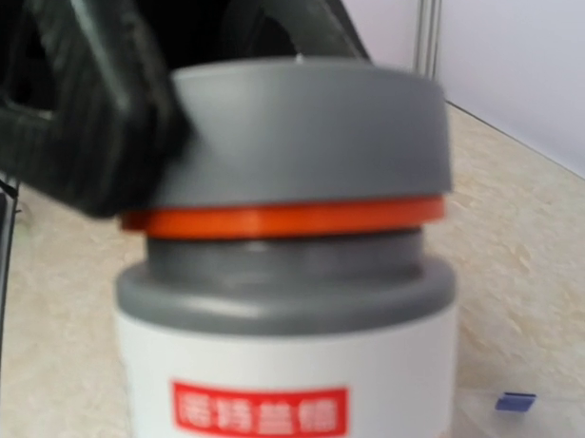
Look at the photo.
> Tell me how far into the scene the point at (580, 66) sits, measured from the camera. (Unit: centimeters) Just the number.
59.7
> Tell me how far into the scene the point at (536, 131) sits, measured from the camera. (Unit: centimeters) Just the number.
70.6
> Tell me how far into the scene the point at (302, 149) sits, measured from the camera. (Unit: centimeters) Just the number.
4.8
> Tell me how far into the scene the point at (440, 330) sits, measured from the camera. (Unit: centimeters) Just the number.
5.7
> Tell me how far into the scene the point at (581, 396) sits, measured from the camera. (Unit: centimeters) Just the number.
32.6
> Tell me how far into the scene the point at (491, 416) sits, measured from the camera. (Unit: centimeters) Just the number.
32.0
